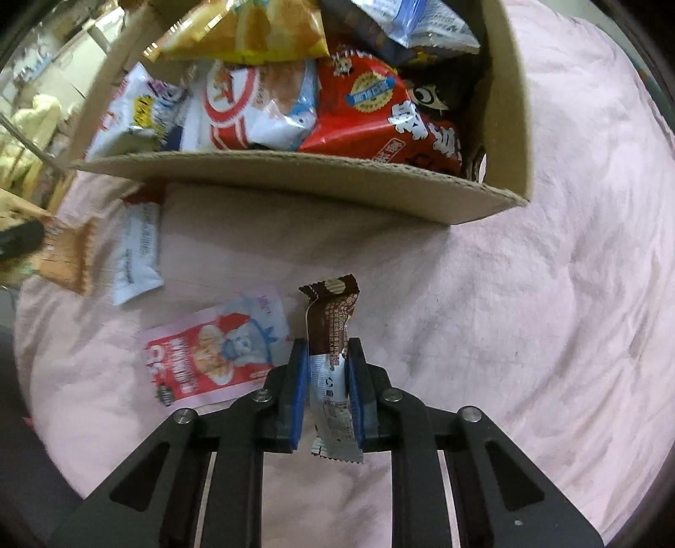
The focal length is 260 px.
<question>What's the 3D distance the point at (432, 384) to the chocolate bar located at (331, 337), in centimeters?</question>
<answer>Approximately 6.2 centimeters.</answer>
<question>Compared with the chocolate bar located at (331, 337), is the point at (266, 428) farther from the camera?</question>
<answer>No.</answer>
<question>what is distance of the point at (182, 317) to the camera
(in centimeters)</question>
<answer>Approximately 14.4 centimeters.</answer>
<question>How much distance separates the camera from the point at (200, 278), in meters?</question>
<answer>Approximately 0.149 meters.</answer>
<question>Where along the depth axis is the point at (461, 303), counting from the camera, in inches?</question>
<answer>Approximately 5.1 inches.</answer>
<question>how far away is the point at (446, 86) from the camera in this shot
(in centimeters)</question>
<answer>Approximately 10.8 centimeters.</answer>
